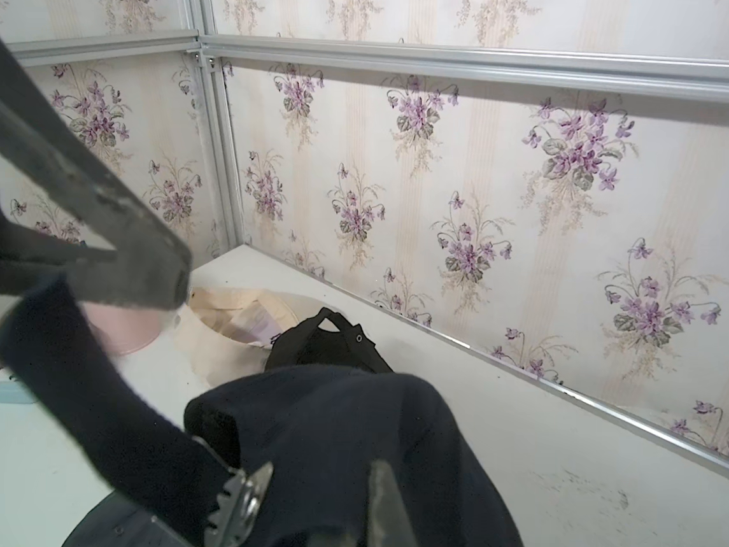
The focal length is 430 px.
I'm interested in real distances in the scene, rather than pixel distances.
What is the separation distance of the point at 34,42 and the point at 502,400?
0.792m

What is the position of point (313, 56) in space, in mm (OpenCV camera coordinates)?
(-77, -306, 621)

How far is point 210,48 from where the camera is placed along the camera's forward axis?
2.429ft

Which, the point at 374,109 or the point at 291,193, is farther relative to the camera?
the point at 291,193

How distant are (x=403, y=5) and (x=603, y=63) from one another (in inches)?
10.57

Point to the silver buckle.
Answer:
[235, 506]

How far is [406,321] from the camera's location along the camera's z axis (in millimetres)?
754

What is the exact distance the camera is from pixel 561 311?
0.596 m

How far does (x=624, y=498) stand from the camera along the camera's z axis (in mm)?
478

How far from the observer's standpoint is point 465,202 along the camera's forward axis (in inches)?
24.30

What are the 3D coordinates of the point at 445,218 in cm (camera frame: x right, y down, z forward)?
(12.2, -8.0, 64.7)

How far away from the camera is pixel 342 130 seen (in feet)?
2.271

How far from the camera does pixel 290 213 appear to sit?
0.842 m

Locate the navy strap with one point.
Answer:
[98, 384]

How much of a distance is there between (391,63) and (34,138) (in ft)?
1.728

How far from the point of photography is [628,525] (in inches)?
17.98

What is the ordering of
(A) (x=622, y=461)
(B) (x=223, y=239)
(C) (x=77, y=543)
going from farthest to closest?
(B) (x=223, y=239) > (A) (x=622, y=461) > (C) (x=77, y=543)

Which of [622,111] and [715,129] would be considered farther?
[622,111]

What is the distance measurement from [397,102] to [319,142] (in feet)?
0.567
